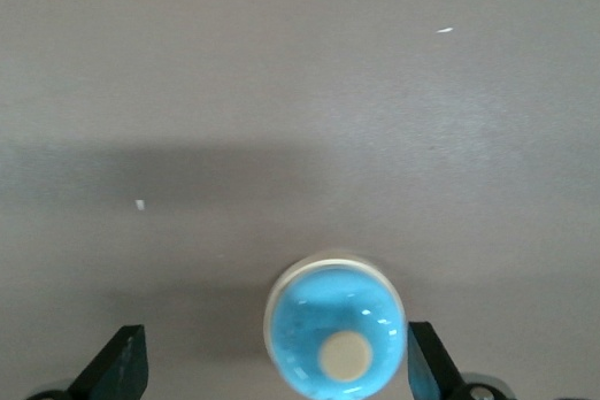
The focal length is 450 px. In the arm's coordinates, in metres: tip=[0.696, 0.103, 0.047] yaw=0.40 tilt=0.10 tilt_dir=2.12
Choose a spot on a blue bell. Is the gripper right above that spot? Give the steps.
Blue bell: at (335, 329)
Going straight down, the gripper lands at: (281, 309)
Gap right in the picture ≈ 0.023 m
Gap up in the picture ≈ -0.005 m
Picture right, in the arm's axes = (cos(yaw), sin(yaw)) = (cos(0.40), sin(0.40)) = (0.921, 0.389)
Picture up, in the arm's axes = (-sin(yaw), cos(yaw)) = (-0.389, 0.921)
Move = gap right · picture right + gap up · picture up = 0.023 · (0.921, 0.389) + (-0.005) · (-0.389, 0.921) = (0.023, 0.004) m
Goal = tip + move = (0.696, 0.103) + (0.023, 0.004) = (0.719, 0.107) m
Length of the move = √(0.023² + 0.004²) = 0.023 m
Lined up (within 0.02 m)? 0.023 ≥ 0.02, so no
